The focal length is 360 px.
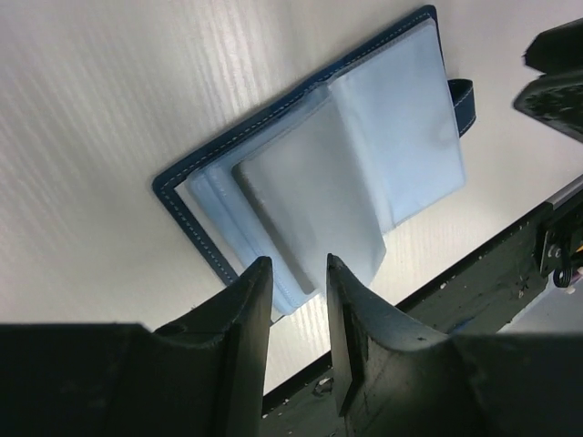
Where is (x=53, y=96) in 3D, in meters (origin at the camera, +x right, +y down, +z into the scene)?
(-0.078, -0.039, 0.112)

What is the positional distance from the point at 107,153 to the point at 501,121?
24.3cm

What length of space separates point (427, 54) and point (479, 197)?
0.14 meters

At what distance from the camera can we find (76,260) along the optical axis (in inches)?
5.28

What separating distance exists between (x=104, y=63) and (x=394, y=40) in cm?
12.1

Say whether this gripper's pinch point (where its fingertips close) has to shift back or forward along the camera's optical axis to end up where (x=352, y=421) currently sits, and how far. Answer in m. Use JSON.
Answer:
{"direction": "back", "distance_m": 0.073}

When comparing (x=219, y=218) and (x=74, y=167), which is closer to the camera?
(x=74, y=167)

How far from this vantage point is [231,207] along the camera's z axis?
0.15 metres

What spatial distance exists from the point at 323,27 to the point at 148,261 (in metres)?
0.12

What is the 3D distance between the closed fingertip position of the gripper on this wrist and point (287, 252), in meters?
0.03

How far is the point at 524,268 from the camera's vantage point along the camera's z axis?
34.4cm

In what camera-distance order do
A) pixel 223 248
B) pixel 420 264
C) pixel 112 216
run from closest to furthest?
1. pixel 112 216
2. pixel 223 248
3. pixel 420 264

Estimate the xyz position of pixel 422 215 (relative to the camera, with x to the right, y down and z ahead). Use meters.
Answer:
(0.084, -0.003, 0.236)

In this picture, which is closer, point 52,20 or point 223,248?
point 52,20

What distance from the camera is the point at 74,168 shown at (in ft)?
0.40

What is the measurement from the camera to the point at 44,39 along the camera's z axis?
0.11 m

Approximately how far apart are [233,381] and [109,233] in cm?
9.7

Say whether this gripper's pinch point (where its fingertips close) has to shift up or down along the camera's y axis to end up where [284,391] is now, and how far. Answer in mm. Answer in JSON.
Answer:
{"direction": "down", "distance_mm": 92}

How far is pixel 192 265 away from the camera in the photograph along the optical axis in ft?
0.53

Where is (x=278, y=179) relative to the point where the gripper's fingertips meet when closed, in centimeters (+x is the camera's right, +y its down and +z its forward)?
(-0.9, -3.7, 0.9)

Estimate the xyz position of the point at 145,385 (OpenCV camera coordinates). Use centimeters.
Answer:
(-1.6, 1.8, 3.7)

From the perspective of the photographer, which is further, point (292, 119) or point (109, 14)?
point (292, 119)

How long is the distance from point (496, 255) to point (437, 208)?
11.0cm

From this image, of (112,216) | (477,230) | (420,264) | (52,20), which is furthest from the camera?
(477,230)

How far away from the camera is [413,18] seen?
16.9cm

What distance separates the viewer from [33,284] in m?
0.13

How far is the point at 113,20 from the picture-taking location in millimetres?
113
